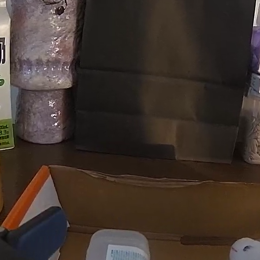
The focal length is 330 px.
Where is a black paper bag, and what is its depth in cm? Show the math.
Position in the image: (166, 55)
Edges: (84, 18), (250, 37)
Size in the image = sqrt((250 - 84)**2 + (37 - 18)**2) = 167 px
Physical size ~ 25.1 cm
Distance = focal length * physical size / size in the image = 330 * 25.1 / 167 = 49.6 cm
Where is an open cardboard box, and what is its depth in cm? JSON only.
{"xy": [205, 204], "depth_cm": 30.9}
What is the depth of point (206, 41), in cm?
48.0
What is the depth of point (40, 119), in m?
0.505
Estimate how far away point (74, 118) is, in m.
0.544
